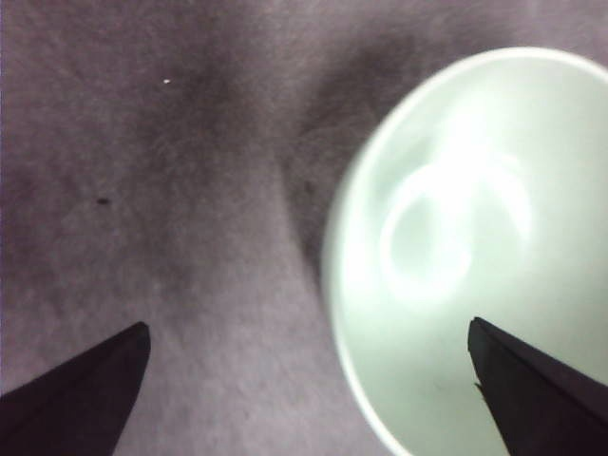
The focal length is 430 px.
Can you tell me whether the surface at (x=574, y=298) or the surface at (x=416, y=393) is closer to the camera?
surface at (x=416, y=393)

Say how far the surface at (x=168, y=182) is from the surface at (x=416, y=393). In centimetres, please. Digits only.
11.6

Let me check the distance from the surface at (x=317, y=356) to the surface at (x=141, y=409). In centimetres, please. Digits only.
6.8

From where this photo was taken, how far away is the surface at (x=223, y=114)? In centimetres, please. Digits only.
16.1

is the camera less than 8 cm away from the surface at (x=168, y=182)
No.

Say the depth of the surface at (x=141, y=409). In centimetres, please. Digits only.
15.8

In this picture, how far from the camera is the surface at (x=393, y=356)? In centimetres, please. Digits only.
15.8

